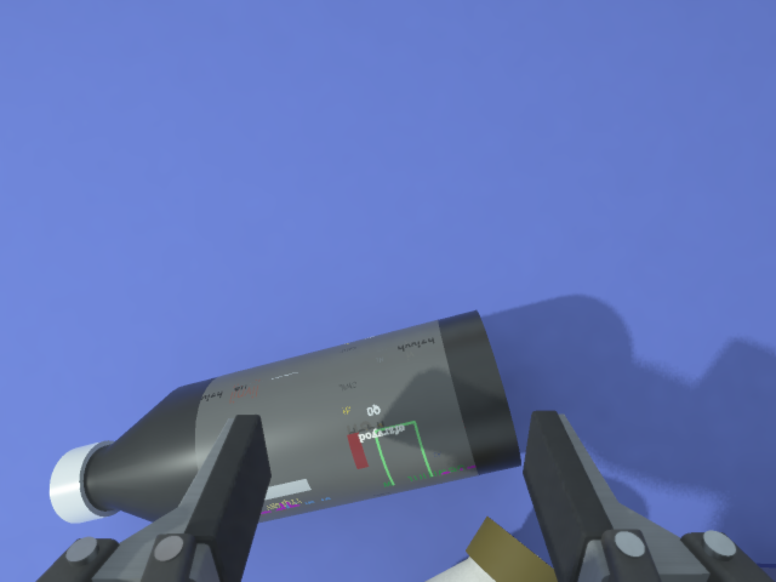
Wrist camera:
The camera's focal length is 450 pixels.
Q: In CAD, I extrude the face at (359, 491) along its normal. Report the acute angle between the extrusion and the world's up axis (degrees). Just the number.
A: 72
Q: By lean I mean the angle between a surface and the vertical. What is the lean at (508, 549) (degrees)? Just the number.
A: 72
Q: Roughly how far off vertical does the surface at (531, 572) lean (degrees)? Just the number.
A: 76
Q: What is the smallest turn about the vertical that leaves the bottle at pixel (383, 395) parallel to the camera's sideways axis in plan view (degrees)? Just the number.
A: 10
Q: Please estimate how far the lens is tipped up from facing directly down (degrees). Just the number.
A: 30
